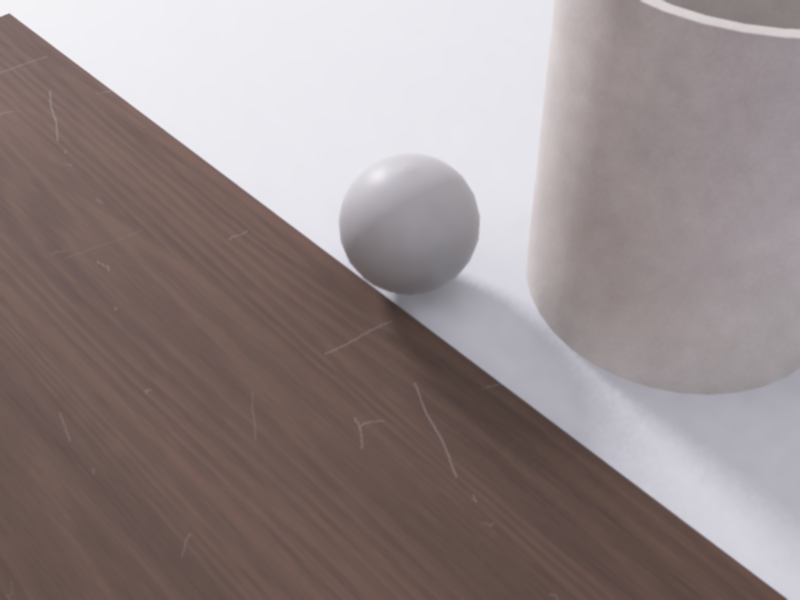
**Question:** Determine whether the ball @ (409,223) is positioned farther from the camera than the spot at (655,171).
**Answer:** yes

**Question:** please estimate depth for the spot at (455,371)
In cm, please.
**Answer:** 26.8

**Question:** If you stretched a string from the ball @ (409,223) straight to the spot at (455,371), how long would it be (cm)?
**Answer:** 4.2

**Question:** Guess how far the spot at (185,307) is from the lens. In cm, please.
**Answer:** 28.6

**Question:** Give me the depth of the spot at (709,3). In cm, please.
**Answer:** 27.5

**Question:** Which has more distance from the camera: the spot at (627,407) or the spot at (619,113)?
**Answer:** spot at (627,407)

**Question:** Quick one: depth of the spot at (153,172) (cm)?
**Answer:** 32.9

